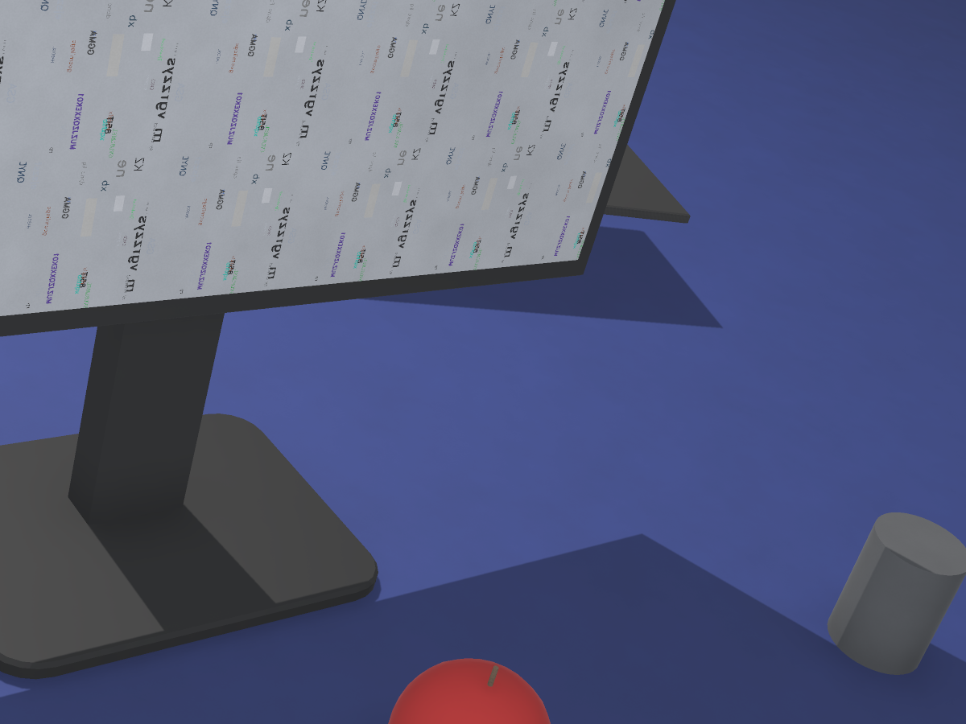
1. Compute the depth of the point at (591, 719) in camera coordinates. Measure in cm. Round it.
81 centimetres, roughly.
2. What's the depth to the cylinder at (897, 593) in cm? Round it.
The cylinder at (897, 593) sits about 89 centimetres away.
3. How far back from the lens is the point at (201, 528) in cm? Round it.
It's about 84 centimetres away.
